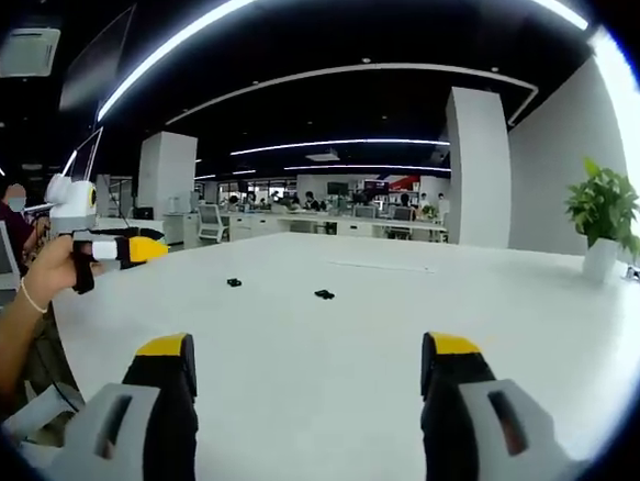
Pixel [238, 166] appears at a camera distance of 198.7 inches.
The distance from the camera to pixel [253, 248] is 29.6 inches.
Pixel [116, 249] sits 7.7 inches from the camera.
